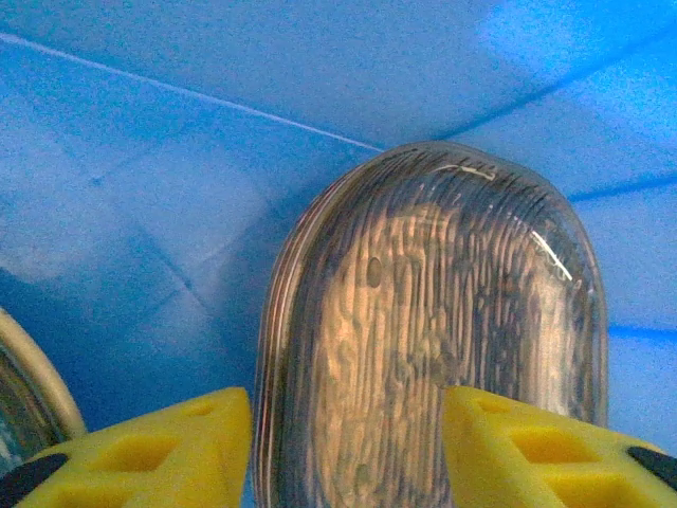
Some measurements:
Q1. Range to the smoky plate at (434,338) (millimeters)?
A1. I'd say 141 millimeters.

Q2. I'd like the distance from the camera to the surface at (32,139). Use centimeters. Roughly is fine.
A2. Depth: 10 centimeters.

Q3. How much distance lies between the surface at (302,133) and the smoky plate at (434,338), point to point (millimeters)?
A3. It's about 81 millimeters.

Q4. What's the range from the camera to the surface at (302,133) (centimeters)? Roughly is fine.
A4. Looks like 14 centimeters.

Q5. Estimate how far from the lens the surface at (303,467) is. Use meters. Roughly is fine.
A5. 0.11 meters from the camera.

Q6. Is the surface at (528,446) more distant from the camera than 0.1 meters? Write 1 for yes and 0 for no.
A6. 0

